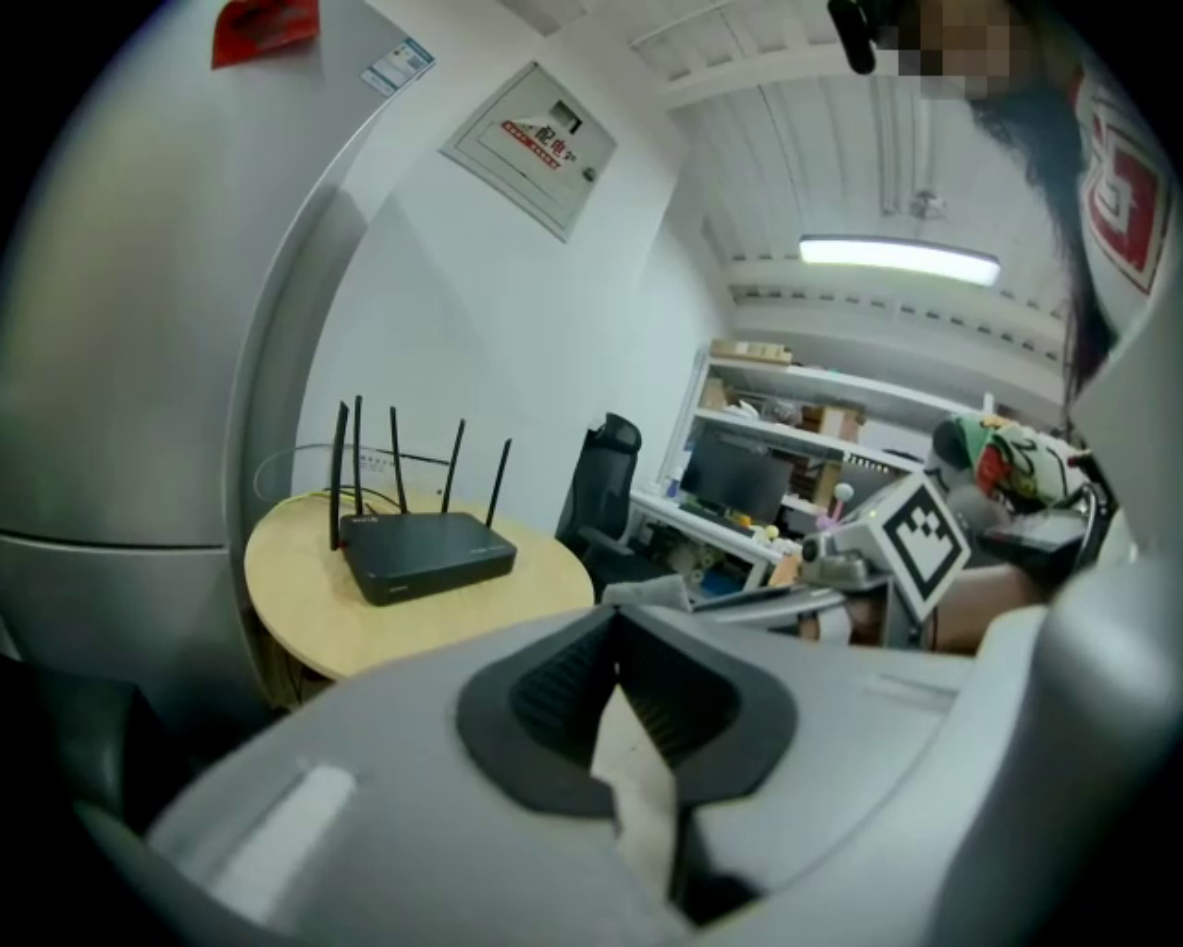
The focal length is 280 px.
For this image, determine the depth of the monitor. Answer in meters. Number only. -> 1.59
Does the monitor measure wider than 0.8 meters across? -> nope
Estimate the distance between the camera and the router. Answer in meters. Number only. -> 0.31
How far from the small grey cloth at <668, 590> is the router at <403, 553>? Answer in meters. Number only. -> 0.34
